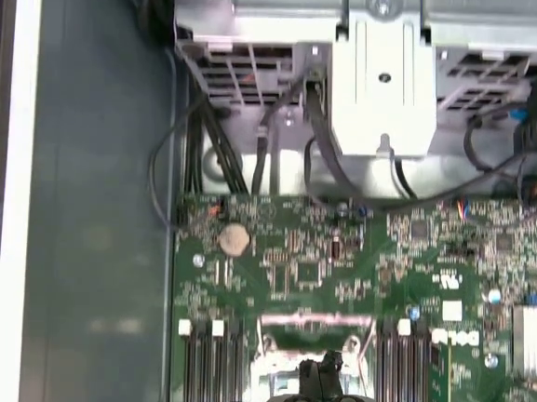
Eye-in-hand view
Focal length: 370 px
**Question:** round battery visible?
**Answer:** yes

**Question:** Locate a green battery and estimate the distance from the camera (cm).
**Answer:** I'd need a view that shows the green battery, and this one doesn't.

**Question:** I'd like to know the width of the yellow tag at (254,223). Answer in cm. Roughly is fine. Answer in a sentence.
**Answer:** This photo doesn't show any yellow tag.

